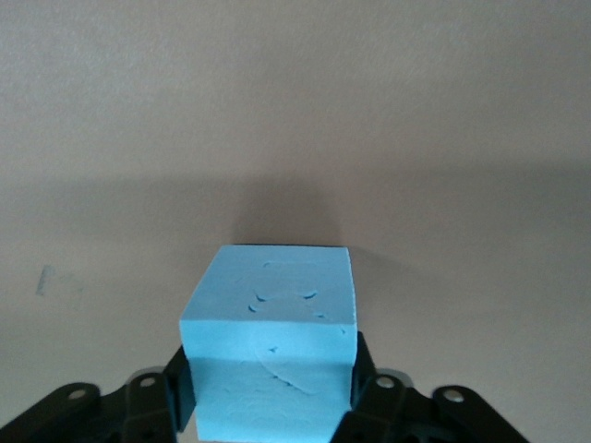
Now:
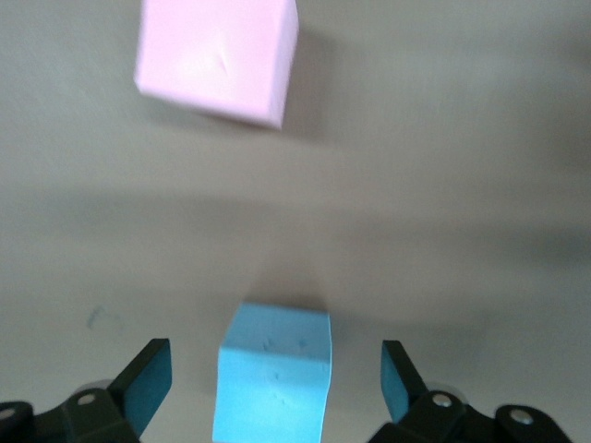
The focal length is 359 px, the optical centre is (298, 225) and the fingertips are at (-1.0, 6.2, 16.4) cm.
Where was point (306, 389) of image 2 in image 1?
[320, 364]
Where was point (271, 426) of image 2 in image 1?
[276, 420]
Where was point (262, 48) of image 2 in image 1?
out of view
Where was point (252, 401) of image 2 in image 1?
[244, 385]
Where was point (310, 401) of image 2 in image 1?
[329, 379]
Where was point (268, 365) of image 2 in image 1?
[258, 337]
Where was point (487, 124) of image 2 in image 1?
out of view
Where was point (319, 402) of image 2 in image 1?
[343, 381]
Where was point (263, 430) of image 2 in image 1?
[267, 423]
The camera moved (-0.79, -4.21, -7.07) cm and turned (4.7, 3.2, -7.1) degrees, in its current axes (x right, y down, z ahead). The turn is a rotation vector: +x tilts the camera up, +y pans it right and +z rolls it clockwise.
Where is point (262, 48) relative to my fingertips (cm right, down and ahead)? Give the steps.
Same point in image 1: out of view, so can't triangulate
Depth by eye ≈ 15.5 cm
Right of the camera = (x − centre x) × depth ÷ focal length = (262 − 298) × 15.5 ÷ 359 = -1.6 cm
Down from the camera = (y − centre y) × depth ÷ focal length = (48 − 225) × 15.5 ÷ 359 = -7.6 cm
From the fingertips = (right, down, depth) − fingertips = (-1.6, -7.6, 15.5) − (-1.0, 6.2, 16.4) = (-0.6, -13.8, -0.9) cm
Would the fingertips close on that exact spot? no
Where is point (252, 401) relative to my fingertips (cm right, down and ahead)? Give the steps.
Same point in image 1: (244, 385)
Lens distortion: small
Corrected for the turn = (244, 385) rotated by (-4.7, -3.2, 7.1) degrees = (198, 414)
Disparity in x = 198 − 252 = -54 px
Pixels from centre = 198 − 298 = -100 px
Depth = (focal length × move right − pixels from centre × move ahead) ÷ disparity = (359 × (-0.79) − (-100) × (-7.07)) ÷ (-54) = (-283.61 − 707) ÷ (-54) = -990.61 ÷ (-54) = 18.3 cm
Right of the camera = (x − centre x) × depth ÷ focal length = (252 − 298) × 18.3 ÷ 359 = -2.3 cm
Down from the camera = (y − centre y) × depth ÷ focal length = (401 − 225) × 18.3 ÷ 359 = 9.0 cm
From the fingertips = (right, down, depth) − fingertips = (-2.3, 9.0, 18.3) − (-1.0, 6.2, 16.4) = (-1.3, 2.8, 1.9) cm
Would the fingertips close on that exact spot? no
